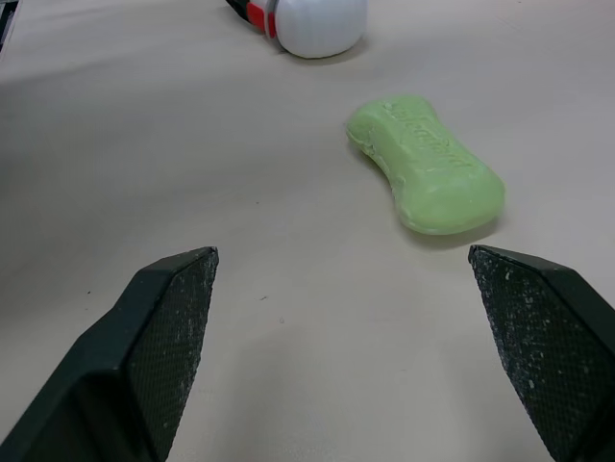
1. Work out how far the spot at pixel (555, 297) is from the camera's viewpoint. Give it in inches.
2.7
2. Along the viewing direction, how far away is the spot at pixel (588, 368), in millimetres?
61
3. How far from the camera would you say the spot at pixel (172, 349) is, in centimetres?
7.0
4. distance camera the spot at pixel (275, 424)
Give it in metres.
0.115
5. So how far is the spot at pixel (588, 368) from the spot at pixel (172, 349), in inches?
2.9
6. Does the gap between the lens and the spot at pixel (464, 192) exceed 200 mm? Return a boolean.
False
